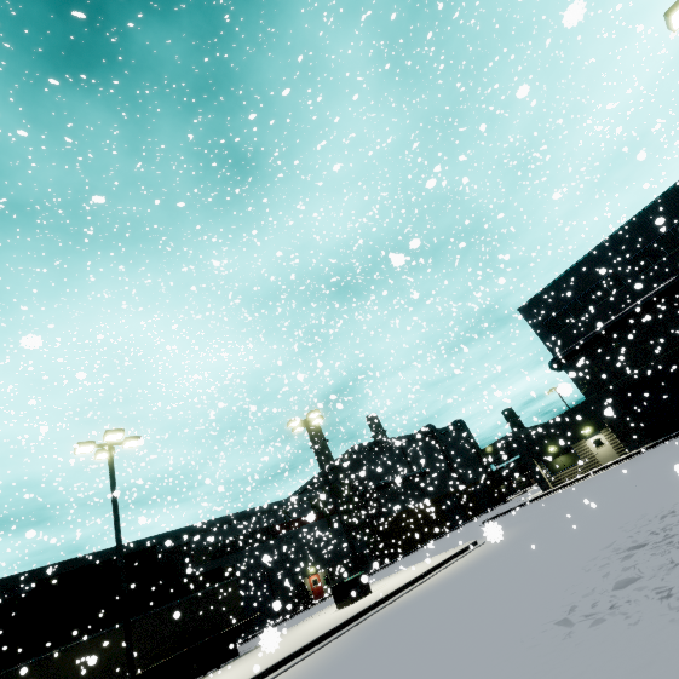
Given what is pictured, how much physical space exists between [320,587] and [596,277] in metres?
41.7

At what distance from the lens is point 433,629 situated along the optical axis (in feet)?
25.9

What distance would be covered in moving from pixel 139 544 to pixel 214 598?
1694 centimetres

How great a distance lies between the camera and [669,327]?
2822 centimetres

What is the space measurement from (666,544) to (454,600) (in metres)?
5.42

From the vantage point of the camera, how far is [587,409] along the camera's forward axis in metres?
32.2

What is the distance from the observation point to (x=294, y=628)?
68.5 feet

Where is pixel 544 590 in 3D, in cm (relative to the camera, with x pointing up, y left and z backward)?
(-448, -368, -686)

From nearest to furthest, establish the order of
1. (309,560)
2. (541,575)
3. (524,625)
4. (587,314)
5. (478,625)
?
(524,625) → (478,625) → (541,575) → (587,314) → (309,560)

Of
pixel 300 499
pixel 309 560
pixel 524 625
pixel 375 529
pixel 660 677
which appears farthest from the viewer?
pixel 375 529

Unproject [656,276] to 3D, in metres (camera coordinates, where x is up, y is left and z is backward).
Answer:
(4.91, -24.70, -29.10)

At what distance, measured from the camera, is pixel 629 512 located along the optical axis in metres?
9.72

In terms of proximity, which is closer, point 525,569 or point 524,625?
point 524,625

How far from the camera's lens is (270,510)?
44.9 meters

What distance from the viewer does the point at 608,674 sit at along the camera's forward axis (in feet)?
11.1

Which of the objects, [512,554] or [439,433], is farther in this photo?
[439,433]

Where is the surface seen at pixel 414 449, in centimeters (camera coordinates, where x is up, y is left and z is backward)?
(-1886, -1308, -6634)

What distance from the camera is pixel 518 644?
5.05 meters

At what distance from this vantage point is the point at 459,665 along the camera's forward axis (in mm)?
5372

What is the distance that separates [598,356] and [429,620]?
3063 centimetres

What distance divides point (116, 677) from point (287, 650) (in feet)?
39.7

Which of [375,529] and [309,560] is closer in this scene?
[309,560]

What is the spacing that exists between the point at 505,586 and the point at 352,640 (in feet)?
16.9
